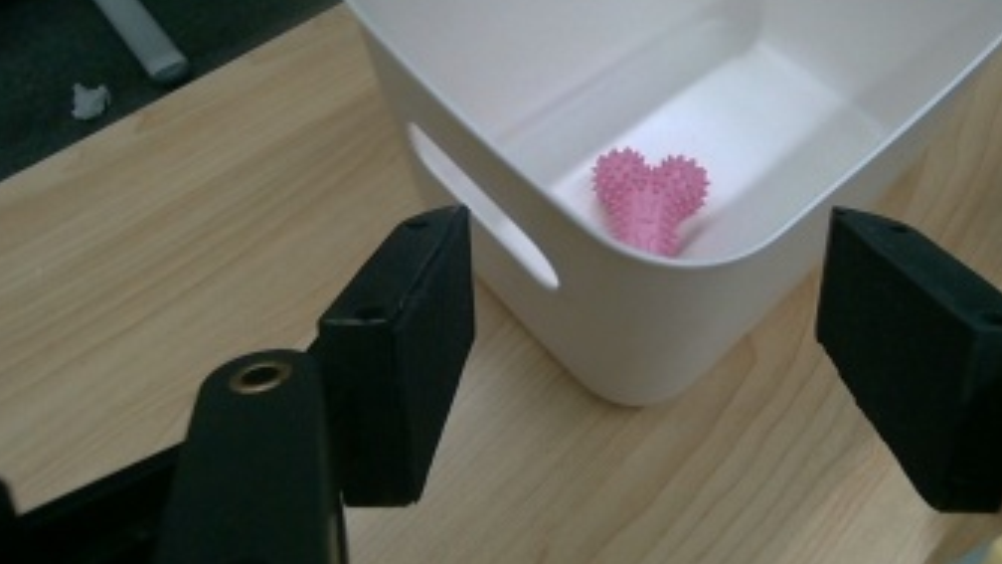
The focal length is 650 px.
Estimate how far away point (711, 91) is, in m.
0.390
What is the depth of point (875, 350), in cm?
8.7
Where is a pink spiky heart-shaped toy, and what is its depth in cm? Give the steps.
Position in the image: (651, 198)
Edge pixels: (595, 196), (699, 209)
Apparent size = √((699 - 595)² + (209 - 196)²) = 105 px
Real size ≈ 5.2 cm
Distance from the camera = focal length · real size / apparent size = 650 · 5.2 / 105 = 32.2 cm
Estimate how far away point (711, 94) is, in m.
0.388
